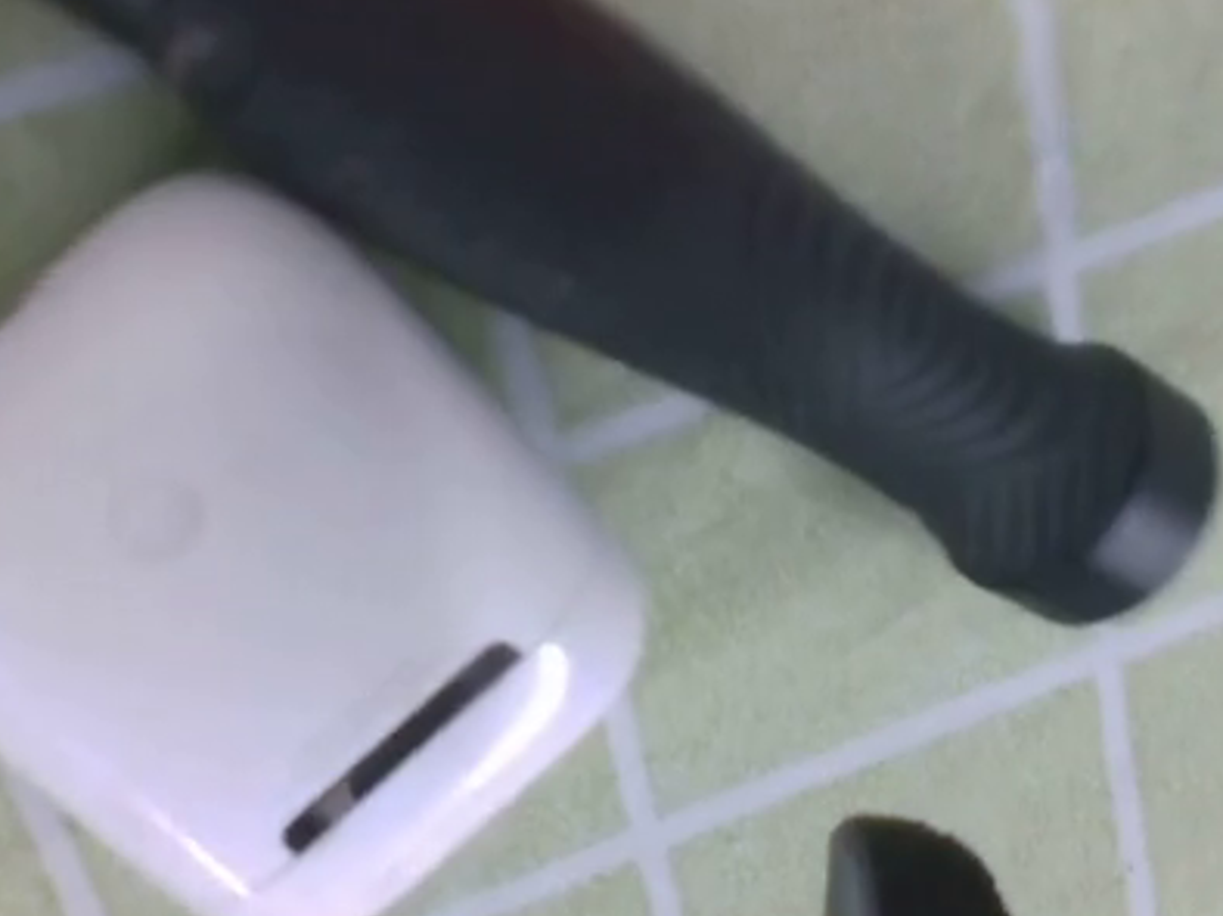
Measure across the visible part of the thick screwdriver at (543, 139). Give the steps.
Actual span ~ 2.2 cm
Edge pixels: (453, 281), (619, 22)
Span in pixels = sqrt((619 - 453)**2 + (281 - 22)**2) = 308 px
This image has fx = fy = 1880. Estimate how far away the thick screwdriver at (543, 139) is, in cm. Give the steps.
Depth = focal length * actual span / span in pixels = 1880 * 2.2 / 308 = 13.4 cm
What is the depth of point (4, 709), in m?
0.130
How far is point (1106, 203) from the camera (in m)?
0.158
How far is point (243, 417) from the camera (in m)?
0.128
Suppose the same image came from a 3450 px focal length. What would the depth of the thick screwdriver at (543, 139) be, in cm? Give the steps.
Depth = focal length * actual span / span in pixels = 3450 * 2.2 / 308 = 24.6 cm
